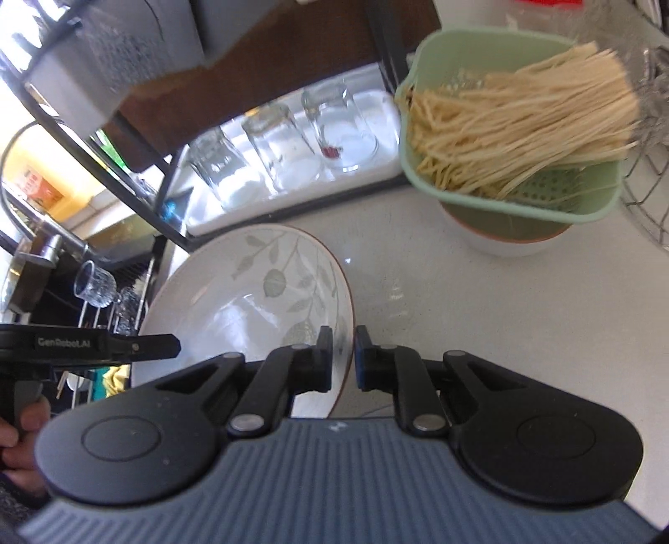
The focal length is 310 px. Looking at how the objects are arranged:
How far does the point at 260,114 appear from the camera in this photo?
0.291m

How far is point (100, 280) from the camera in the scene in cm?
41.7

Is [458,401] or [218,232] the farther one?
[218,232]

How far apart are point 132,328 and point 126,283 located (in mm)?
88

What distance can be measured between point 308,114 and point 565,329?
303mm

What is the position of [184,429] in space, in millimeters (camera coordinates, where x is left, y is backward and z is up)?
(31, -49, -34)

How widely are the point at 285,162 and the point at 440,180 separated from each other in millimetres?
218

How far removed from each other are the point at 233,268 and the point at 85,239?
57.9 centimetres

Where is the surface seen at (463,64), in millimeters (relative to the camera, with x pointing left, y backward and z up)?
(-88, -175, 135)

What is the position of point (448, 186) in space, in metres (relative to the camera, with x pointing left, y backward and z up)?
(-0.068, -0.179, 0.043)

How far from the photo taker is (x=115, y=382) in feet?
1.168

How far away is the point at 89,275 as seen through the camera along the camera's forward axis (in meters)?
0.405

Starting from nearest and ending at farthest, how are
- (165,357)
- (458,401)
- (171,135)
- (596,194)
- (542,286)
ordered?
(458,401) < (596,194) < (165,357) < (542,286) < (171,135)

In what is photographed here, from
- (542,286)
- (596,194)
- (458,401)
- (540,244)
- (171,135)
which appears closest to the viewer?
(458,401)

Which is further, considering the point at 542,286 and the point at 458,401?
the point at 542,286

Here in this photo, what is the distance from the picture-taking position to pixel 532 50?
146 mm

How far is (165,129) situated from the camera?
0.298 m

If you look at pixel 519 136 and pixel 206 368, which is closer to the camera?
pixel 206 368

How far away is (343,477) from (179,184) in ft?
1.662

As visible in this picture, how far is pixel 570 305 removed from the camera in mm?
189

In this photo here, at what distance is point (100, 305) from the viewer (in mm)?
430

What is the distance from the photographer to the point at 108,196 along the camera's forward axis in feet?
1.694

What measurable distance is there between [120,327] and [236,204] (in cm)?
32.3
